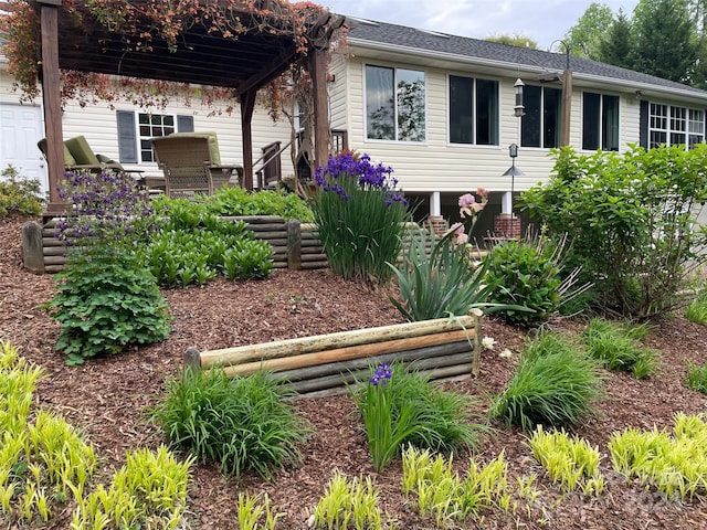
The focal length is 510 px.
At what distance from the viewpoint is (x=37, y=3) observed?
440cm

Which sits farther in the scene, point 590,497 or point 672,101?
point 672,101

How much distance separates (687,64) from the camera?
2350cm

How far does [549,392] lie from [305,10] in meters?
4.48

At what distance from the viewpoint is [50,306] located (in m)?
2.70

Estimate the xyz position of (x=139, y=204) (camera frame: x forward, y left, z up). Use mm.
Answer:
(3191, 1341, 378)

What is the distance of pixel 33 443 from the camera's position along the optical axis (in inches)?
73.9

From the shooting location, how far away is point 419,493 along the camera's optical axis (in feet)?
6.49

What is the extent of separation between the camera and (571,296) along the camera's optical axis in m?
4.45

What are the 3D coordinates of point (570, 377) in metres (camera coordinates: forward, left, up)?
(2.75, -1.17, -0.61)

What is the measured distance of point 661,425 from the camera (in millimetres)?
2871

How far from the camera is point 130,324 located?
2703 millimetres

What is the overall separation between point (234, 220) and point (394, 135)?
20.1ft

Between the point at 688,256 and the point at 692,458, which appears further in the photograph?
the point at 688,256

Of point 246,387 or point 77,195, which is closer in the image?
point 246,387

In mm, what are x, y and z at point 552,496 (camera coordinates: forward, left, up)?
(2170, -851, -987)

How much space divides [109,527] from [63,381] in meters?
1.01

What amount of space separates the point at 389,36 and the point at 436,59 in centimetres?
107

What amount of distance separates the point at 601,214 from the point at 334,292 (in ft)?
7.85

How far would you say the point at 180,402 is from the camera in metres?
2.11

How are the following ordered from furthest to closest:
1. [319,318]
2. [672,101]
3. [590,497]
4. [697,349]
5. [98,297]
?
[672,101] → [697,349] → [319,318] → [98,297] → [590,497]

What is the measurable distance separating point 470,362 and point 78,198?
2435mm

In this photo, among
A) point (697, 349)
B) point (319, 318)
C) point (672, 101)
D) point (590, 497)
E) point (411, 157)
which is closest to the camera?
point (590, 497)
